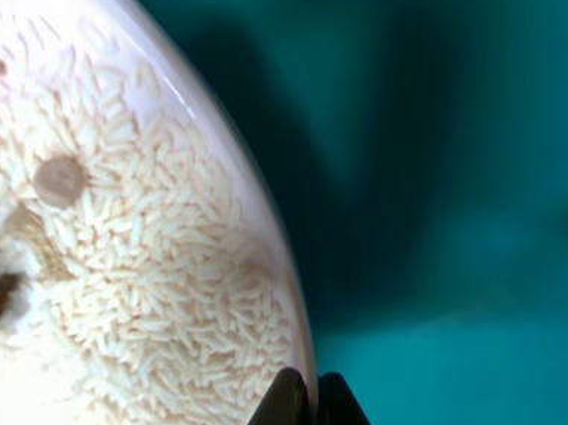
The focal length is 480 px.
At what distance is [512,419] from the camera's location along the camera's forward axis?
0.322ft

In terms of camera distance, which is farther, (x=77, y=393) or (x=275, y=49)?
(x=77, y=393)

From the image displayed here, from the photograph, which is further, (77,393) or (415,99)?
(77,393)

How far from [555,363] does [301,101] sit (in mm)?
71

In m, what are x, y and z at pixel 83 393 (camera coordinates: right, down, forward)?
(-0.044, 0.040, 0.107)

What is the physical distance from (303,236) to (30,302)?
5.6cm

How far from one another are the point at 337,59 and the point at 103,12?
39 mm

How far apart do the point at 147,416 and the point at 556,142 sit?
9.9 cm

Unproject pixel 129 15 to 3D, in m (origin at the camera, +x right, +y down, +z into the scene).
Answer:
(-0.025, -0.033, 0.082)

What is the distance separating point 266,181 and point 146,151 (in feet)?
0.072

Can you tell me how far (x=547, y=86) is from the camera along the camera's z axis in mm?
75

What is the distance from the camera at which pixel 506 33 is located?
0.075m

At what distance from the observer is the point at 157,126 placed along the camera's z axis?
84mm

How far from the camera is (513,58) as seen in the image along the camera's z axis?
7.5 cm

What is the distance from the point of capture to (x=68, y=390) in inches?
4.23

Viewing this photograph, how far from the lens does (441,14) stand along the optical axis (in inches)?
3.01

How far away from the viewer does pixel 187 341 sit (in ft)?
0.319

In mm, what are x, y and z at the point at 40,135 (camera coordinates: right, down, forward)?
(-42, -13, 86)

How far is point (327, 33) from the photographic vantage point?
8.2 cm

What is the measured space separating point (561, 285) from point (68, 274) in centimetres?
9.3
